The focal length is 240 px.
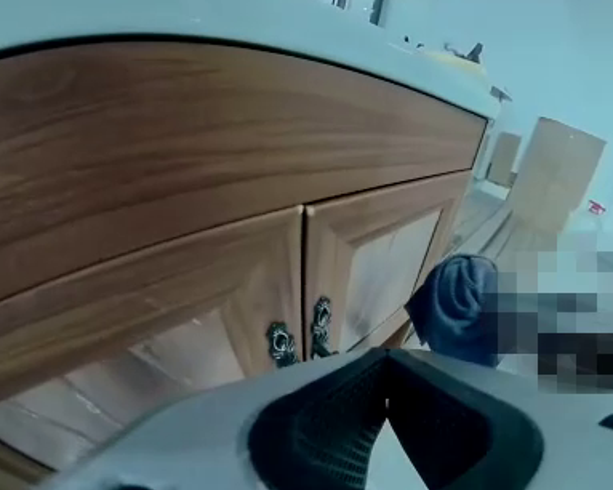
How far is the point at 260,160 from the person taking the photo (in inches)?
4.11

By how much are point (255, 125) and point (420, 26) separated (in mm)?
3098

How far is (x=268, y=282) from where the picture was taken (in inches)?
5.74

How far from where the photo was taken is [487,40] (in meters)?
1.327

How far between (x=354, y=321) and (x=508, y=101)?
2401 millimetres

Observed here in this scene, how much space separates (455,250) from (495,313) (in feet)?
3.116

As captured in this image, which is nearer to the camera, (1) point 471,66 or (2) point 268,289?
(2) point 268,289

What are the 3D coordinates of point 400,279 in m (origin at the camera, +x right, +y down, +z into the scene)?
(0.124, 0.048, 0.306)

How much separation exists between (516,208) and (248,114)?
2384 millimetres

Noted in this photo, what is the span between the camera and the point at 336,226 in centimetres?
15.8

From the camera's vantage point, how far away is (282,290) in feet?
0.516

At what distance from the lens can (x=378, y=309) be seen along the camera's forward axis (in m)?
0.305

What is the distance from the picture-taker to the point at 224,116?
8.5 cm

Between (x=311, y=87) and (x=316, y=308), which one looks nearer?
(x=311, y=87)

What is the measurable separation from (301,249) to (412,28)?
11.437 feet

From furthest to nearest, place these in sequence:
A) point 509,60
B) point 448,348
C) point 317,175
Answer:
point 509,60, point 448,348, point 317,175

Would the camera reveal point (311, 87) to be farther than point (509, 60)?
No

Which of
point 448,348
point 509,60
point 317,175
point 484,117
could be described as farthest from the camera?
point 509,60

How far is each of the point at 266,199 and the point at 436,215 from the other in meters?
0.246

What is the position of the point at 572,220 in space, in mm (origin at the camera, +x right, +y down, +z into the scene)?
(1761, -142, 981)

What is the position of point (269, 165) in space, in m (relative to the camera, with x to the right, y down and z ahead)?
(-0.017, -0.035, 0.108)

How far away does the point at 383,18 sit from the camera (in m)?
2.377

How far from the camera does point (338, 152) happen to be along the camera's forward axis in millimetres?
127
